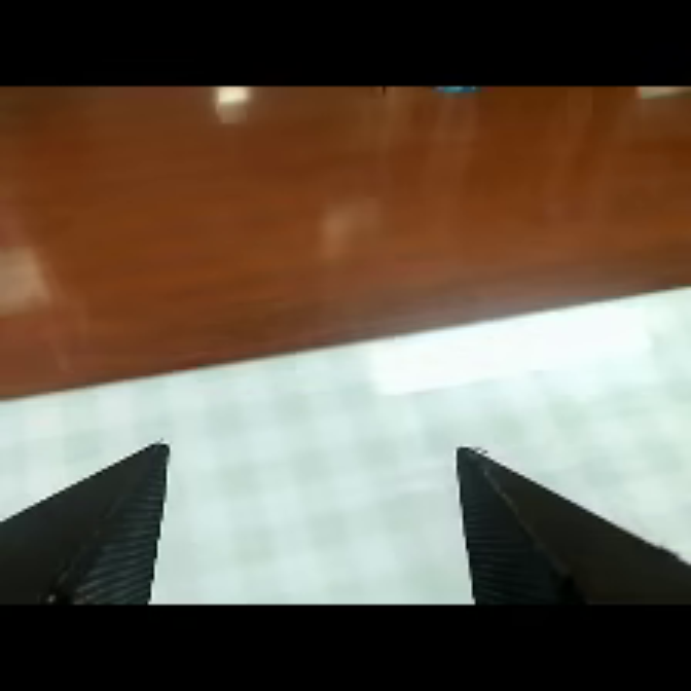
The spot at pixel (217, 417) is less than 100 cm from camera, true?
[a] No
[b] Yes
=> [b] Yes
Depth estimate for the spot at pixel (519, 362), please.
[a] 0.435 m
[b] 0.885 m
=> [b] 0.885 m
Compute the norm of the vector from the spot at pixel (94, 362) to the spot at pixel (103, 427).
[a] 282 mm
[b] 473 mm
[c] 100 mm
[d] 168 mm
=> [c] 100 mm
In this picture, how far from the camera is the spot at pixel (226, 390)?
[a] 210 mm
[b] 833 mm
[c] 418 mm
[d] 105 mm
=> [b] 833 mm
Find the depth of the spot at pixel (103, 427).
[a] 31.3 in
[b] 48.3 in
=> [a] 31.3 in
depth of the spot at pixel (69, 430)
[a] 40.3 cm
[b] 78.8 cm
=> [b] 78.8 cm
